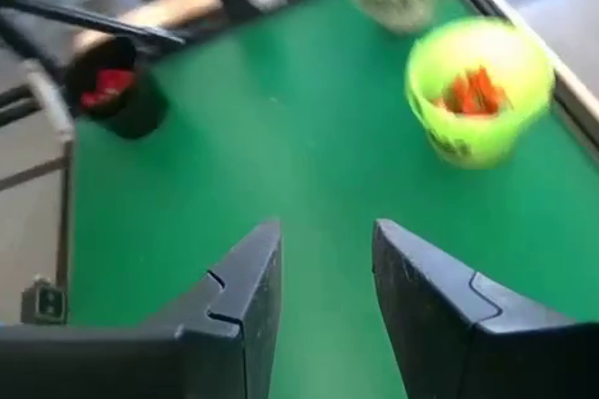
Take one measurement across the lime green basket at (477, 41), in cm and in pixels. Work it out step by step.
True size: about 15.1 cm
Edge pixels: (422, 122), (543, 50)
Size in pixels = sqrt((543 - 422)^2 + (122 - 50)^2) = 141 px
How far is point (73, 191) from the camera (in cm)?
68.3
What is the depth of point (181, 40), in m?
0.77
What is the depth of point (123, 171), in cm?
67.6
